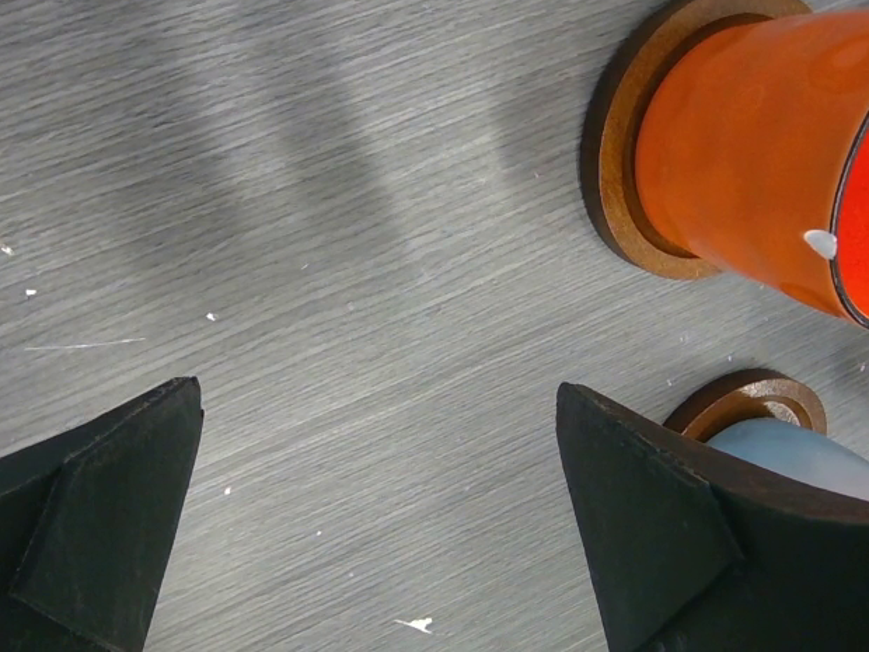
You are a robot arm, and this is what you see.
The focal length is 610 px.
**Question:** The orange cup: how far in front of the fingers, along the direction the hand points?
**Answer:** Roughly 0.049 metres

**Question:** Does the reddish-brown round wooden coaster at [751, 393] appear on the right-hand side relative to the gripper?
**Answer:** Yes

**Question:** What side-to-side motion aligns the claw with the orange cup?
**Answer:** Right: 0.110 metres

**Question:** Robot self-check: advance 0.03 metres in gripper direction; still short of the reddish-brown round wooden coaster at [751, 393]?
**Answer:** Yes

